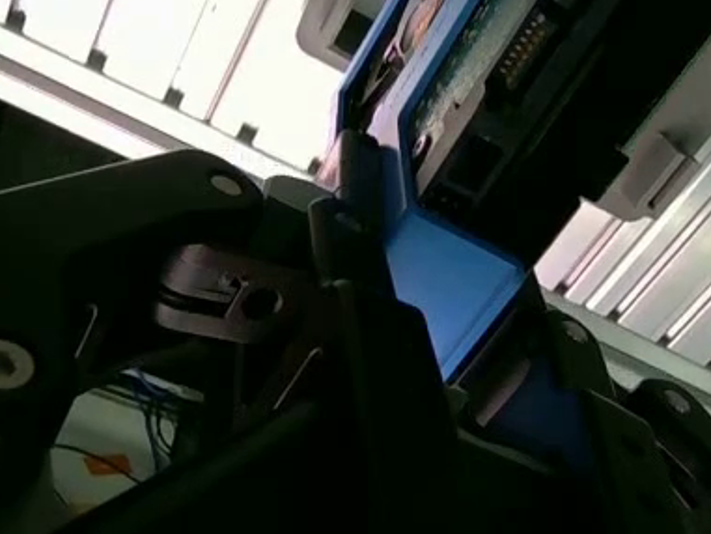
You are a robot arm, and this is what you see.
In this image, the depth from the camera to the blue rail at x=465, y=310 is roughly 13.3 cm.
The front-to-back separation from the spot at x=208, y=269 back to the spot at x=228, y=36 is 24.5 cm.
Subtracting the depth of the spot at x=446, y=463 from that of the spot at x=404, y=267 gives 5.5 cm.
